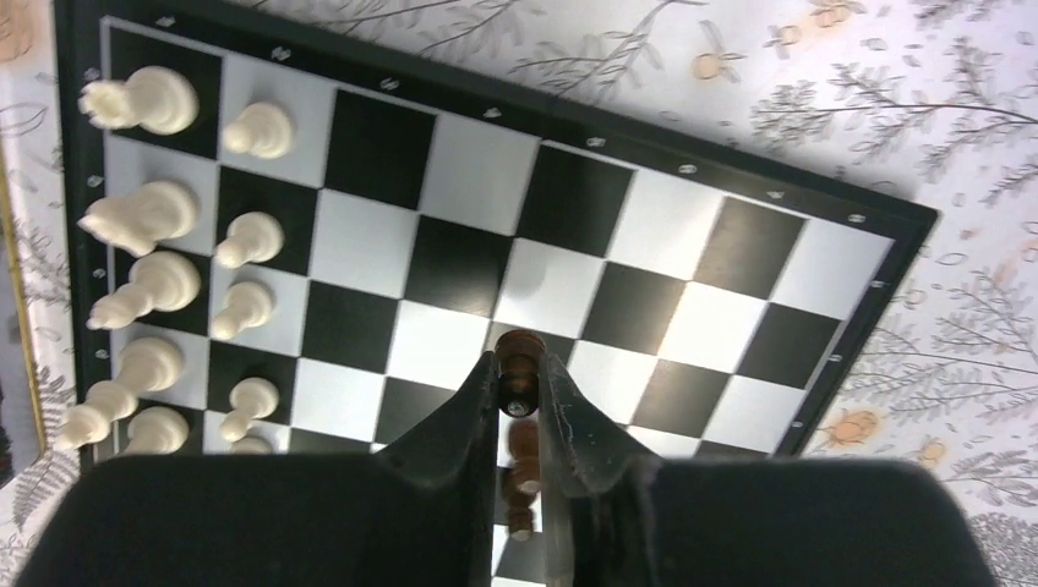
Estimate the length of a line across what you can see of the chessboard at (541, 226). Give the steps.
Real size ≈ 29.0 cm
Endpoints: (68, 233), (934, 221)
Size in the image = √((934 - 68)² + (233 - 221)²) = 866 px
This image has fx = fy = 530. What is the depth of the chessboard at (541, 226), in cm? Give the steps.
Distance from the camera = focal length × real size / size in the image = 530 × 29.0 / 866 = 17.7 cm
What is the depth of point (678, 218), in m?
0.18
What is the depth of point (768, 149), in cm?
18.5
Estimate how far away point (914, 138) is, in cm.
18.6
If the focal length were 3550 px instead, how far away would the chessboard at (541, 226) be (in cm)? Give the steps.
Distance from the camera = focal length × real size / size in the image = 3550 × 29.0 / 866 = 118.9 cm
